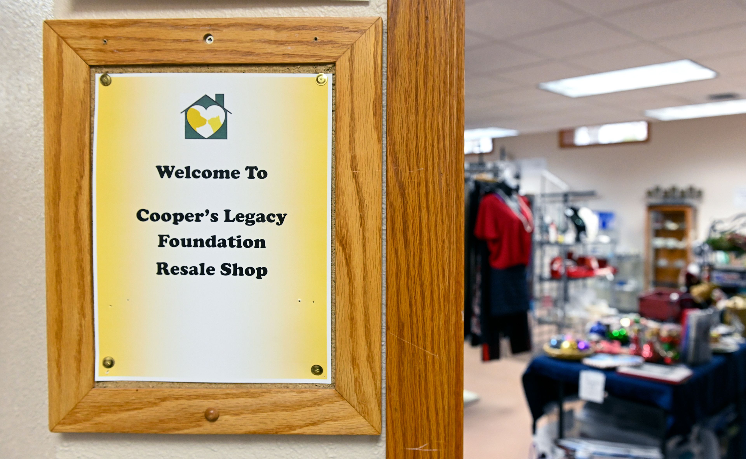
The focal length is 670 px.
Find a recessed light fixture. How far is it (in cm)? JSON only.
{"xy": [629, 78], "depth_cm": 457.2}
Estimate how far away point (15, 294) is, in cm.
62.9
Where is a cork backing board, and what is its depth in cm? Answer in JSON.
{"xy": [333, 205], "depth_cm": 61.1}
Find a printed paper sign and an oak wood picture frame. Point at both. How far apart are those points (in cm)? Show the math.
Printed paper sign: at (213, 228), depth ≈ 61.2 cm
Oak wood picture frame: at (348, 247), depth ≈ 60.9 cm
Offset across the image ≈ 12.4 cm
Depth offset = 61.2 − 60.9 = 0.3 cm
Total distance = √(offset across the image² + depth offset²) = √(12.4² + 0.3²) = 12.4 cm
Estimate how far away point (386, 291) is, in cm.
61.2
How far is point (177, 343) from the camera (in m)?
0.616
